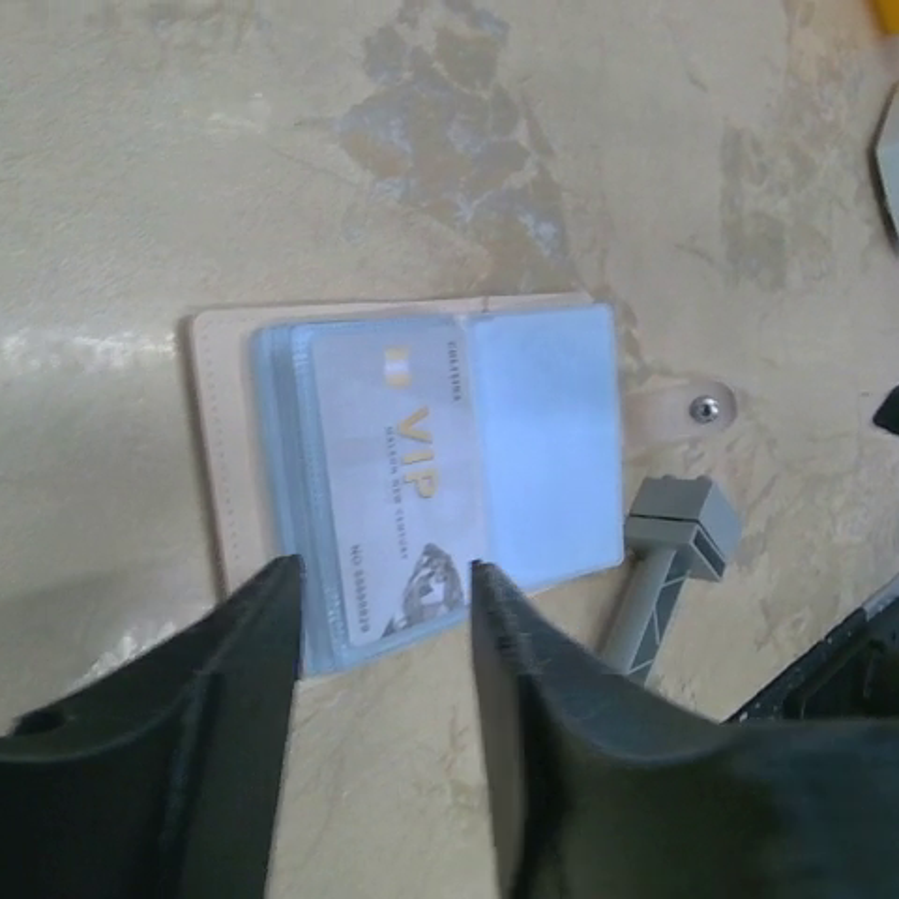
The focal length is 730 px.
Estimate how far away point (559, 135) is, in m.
0.27
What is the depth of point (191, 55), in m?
0.18
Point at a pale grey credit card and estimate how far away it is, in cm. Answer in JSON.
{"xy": [394, 384], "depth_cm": 20.5}
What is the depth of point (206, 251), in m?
0.18
